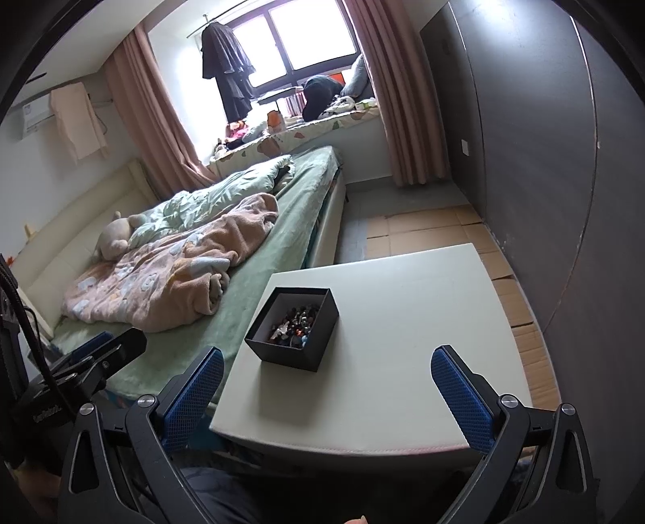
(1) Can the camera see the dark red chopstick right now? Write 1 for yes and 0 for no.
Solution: 0
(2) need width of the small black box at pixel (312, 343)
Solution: About 12.1 cm.
